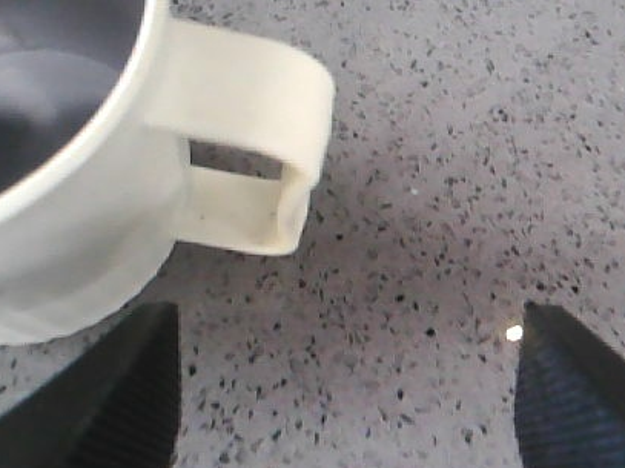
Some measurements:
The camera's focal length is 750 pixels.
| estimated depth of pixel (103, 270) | 0.148 meters |
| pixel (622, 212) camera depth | 0.208 meters |
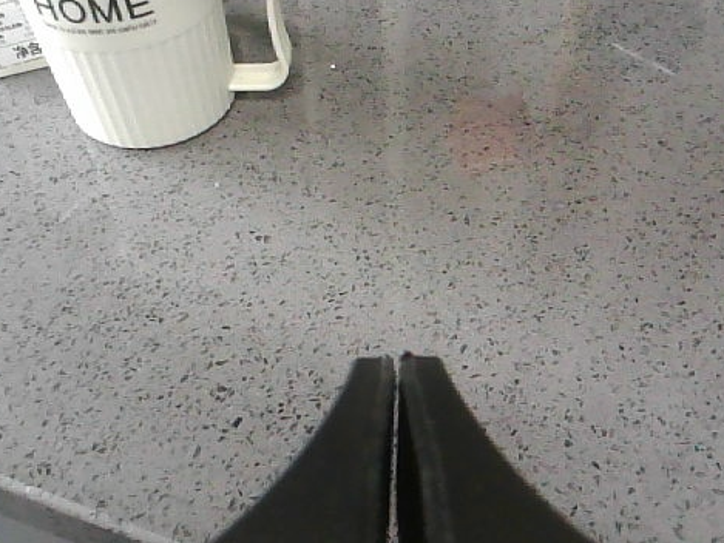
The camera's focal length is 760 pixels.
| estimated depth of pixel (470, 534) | 0.069 meters |
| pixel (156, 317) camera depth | 0.292 meters |
